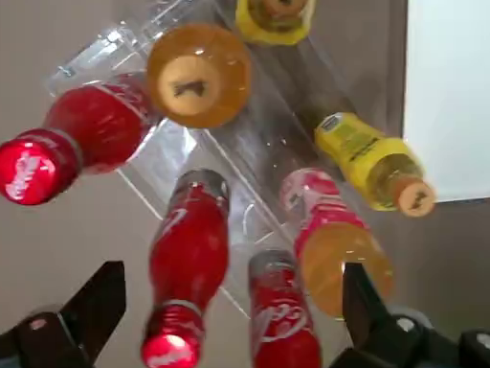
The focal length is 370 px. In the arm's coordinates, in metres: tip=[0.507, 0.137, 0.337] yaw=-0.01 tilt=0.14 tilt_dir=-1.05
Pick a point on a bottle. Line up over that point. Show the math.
Bottle: at (96, 124)
Spot straight below the gripper: (236, 125)
Gap right in the picture: about -0.068 m
Gap up in the picture: about 0.055 m
Picture right, in the arm's axes = (cos(yaw), sin(yaw)) = (cos(-0.01), sin(-0.01)) = (1.000, -0.010)
Picture up, in the arm's axes = (-sin(yaw), cos(yaw)) = (0.010, 1.000)
Move = gap right * picture right + gap up * picture up = -0.068 * (1.000, -0.010) + 0.055 * (0.010, 1.000) = (-0.067, 0.056) m
New position = tip + move = (0.507, 0.137) + (-0.067, 0.056) = (0.440, 0.193) m
Length of the move = sqrt((-0.067)^2 + 0.056^2) = 0.087 m
Lined up before moving (within 0.02 m)? 0.087 >= 0.02, so no
